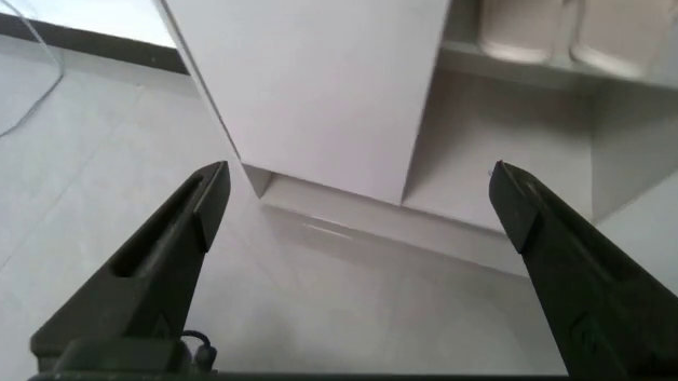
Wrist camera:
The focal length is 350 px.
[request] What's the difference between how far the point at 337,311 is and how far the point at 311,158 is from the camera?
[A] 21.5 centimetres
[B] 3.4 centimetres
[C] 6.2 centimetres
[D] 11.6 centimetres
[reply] D
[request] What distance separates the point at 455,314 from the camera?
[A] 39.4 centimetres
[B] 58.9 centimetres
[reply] B
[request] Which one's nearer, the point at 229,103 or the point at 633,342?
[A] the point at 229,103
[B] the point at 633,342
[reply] B
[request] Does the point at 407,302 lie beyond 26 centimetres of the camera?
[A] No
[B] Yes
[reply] B
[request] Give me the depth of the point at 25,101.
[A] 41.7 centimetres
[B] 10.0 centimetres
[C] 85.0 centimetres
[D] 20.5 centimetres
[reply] C
